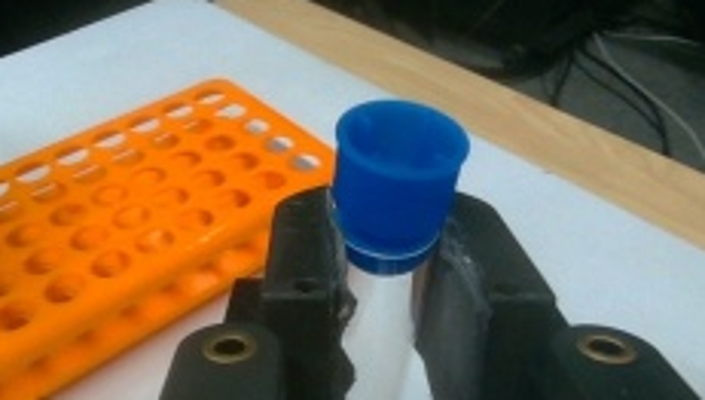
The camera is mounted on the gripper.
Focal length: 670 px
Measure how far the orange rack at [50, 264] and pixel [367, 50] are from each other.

~0.364 m

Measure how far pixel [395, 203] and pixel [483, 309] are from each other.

~0.015 m

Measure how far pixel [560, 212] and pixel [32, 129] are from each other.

~0.356 m

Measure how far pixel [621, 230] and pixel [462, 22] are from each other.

~1.322 m

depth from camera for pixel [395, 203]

~0.072 m

